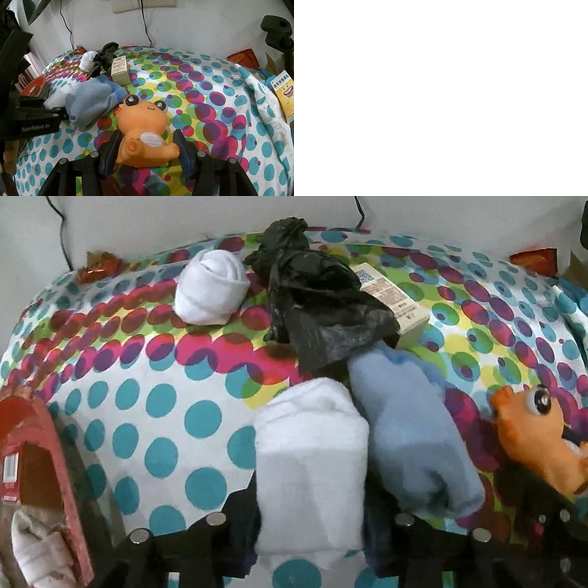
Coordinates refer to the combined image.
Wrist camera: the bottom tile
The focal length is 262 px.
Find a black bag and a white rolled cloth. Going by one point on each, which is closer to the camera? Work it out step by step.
Black bag: pixel (319, 305), depth ≈ 12.9 cm
White rolled cloth: pixel (310, 446), depth ≈ 8.9 cm
Depths: 8.9 < 12.9
Closer to the camera: white rolled cloth
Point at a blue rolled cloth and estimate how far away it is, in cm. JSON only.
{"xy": [412, 429], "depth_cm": 9.4}
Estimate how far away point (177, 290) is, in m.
0.152
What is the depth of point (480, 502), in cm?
8.2
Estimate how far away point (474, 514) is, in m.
0.116
